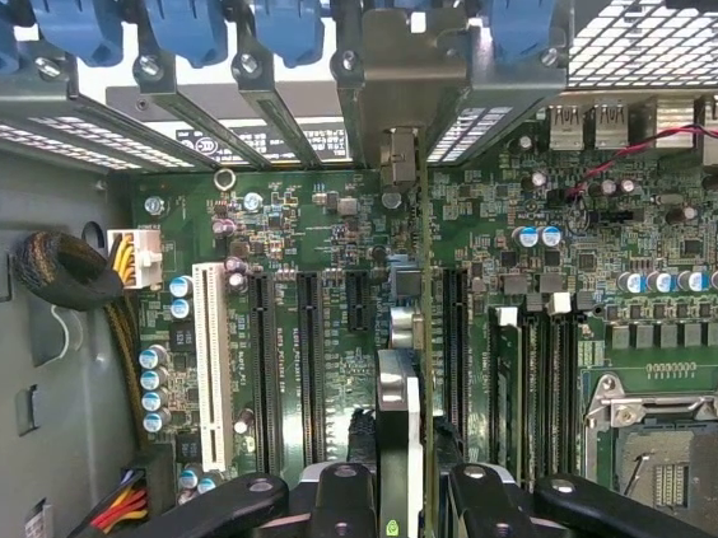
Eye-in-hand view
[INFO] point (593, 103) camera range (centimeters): 18.5
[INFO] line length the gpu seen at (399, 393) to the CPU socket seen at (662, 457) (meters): 0.157
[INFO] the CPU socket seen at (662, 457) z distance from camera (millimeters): 213
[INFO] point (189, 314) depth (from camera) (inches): 8.3
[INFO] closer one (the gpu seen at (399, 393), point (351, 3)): point (351, 3)
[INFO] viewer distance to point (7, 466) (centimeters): 14.9
